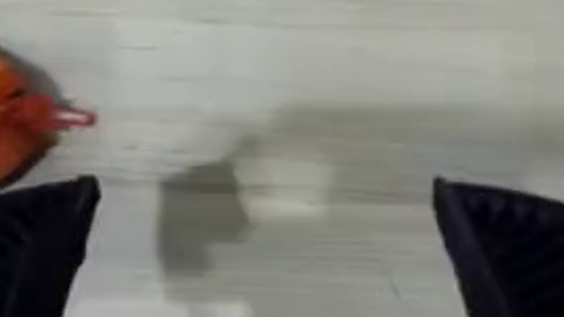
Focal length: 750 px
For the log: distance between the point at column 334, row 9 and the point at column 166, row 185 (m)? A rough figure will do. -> That's roughly 0.13 metres.
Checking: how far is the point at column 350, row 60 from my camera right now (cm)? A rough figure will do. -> About 40 centimetres from the camera.
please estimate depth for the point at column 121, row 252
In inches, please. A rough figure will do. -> The point at column 121, row 252 sits about 16 inches away.
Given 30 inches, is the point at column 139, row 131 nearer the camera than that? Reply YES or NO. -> YES.
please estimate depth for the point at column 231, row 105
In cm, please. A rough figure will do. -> Maybe 40 centimetres.
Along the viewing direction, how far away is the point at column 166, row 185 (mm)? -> 395 millimetres.
